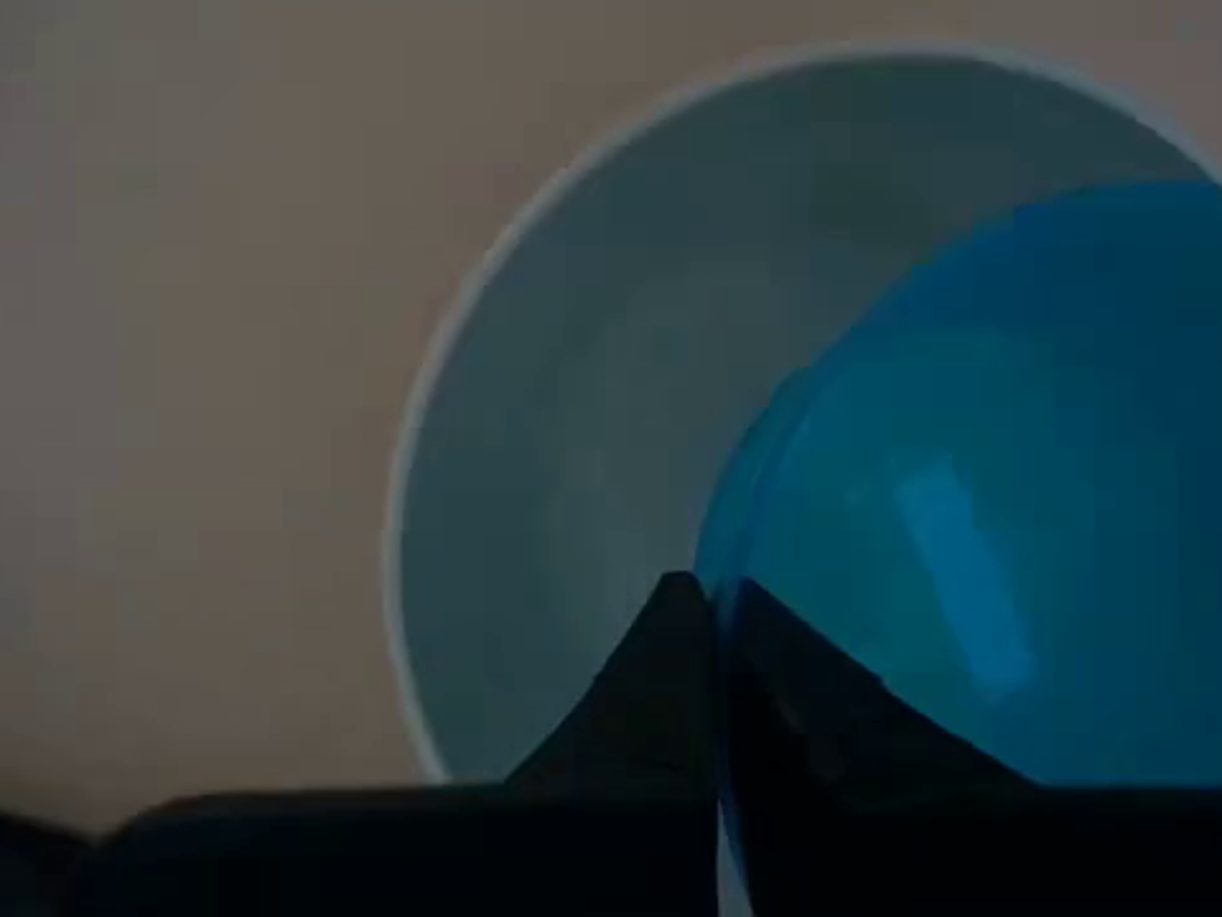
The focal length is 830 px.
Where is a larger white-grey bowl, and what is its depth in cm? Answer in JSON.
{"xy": [711, 243], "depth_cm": 19.7}
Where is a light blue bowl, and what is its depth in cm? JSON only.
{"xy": [1090, 497], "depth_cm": 13.7}
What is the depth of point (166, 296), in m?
0.208
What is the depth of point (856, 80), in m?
0.158
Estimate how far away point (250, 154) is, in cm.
20.5
